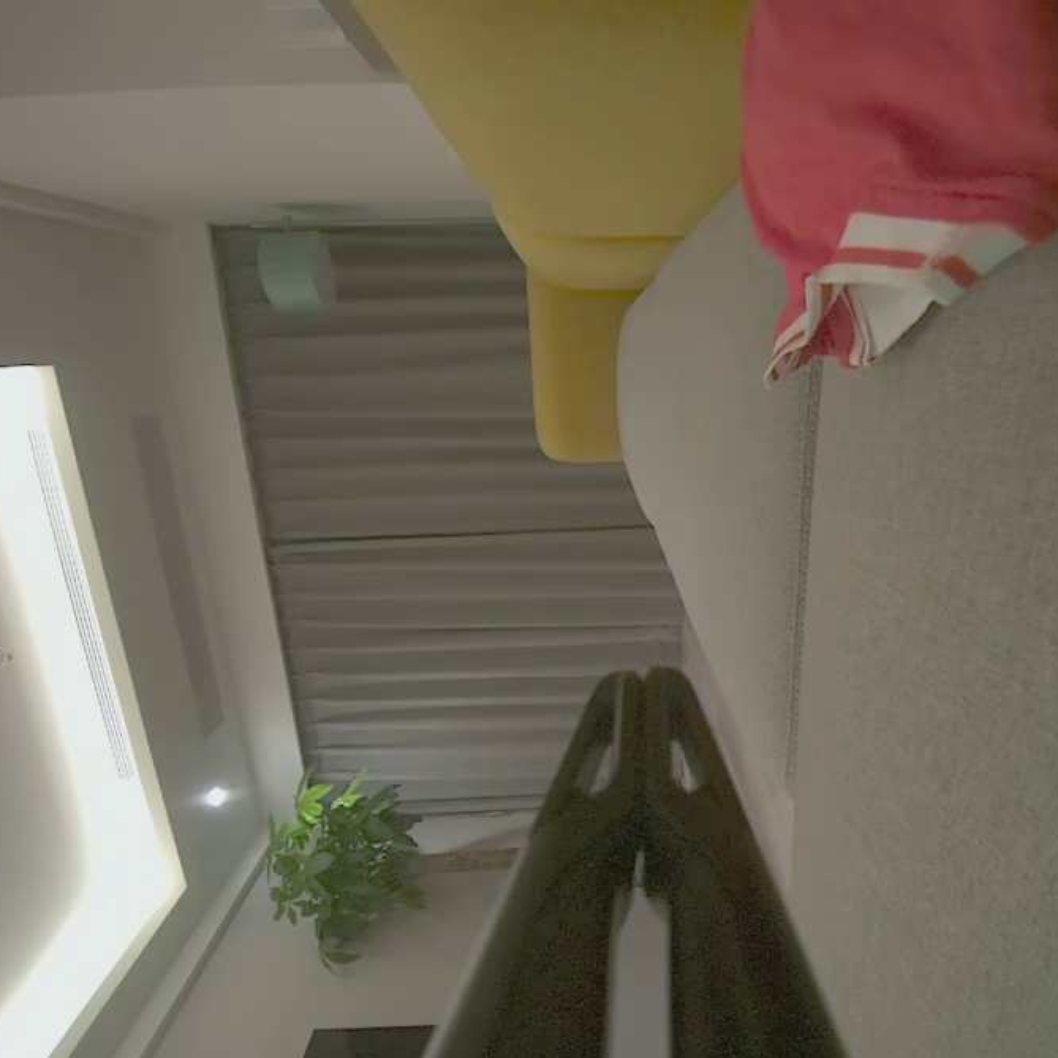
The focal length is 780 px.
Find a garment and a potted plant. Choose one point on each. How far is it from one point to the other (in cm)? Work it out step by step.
Garment: pixel (946, 124), depth ≈ 14.9 cm
Potted plant: pixel (342, 848), depth ≈ 342.3 cm
Offset in the image plane ≈ 170.9 cm
Depth offset = 342.3 - 14.9 = 327.4 cm
Total distance = √(offset in the image plane² + depth offset²) = √(170.9² + 327.4²) = 369.3 cm
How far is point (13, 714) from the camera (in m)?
2.498
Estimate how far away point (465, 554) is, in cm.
381.3
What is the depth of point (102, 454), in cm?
298.4
